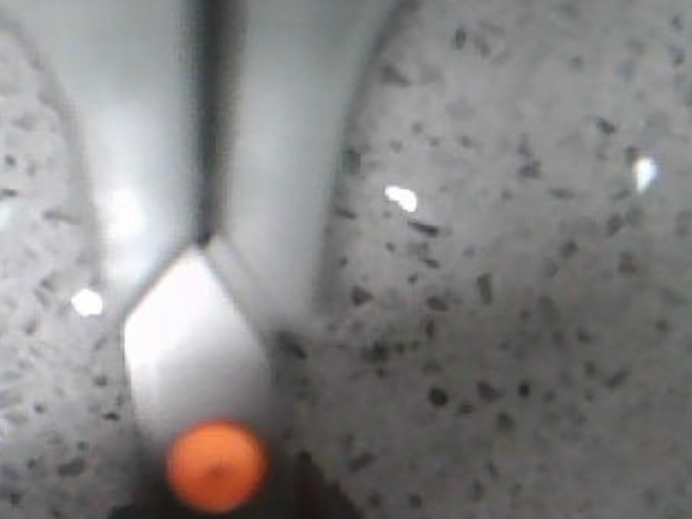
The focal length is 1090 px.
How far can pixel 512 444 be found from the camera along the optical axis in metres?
0.121

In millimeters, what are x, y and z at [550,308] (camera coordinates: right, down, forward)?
(22, 5, 120)

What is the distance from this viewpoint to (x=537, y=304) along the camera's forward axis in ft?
0.393

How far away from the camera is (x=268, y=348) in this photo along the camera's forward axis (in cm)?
11.0

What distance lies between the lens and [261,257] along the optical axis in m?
0.110

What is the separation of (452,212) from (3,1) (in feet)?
0.166

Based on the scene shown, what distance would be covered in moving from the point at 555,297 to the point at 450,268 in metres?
0.012

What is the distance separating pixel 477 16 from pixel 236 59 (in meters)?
0.027

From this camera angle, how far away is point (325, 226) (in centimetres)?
11.3

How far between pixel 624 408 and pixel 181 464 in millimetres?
48

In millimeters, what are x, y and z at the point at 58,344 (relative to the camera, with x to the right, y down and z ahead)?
(-31, 9, 115)

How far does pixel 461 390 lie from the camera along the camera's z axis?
11.9 cm

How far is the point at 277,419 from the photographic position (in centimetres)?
11.2

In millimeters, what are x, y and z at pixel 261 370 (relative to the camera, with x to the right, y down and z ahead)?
(-9, 11, 110)

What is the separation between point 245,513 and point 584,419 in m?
0.038

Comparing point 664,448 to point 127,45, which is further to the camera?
point 664,448

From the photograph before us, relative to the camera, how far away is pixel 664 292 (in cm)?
12.3

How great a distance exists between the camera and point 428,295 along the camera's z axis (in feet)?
0.388

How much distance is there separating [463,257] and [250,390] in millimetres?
27
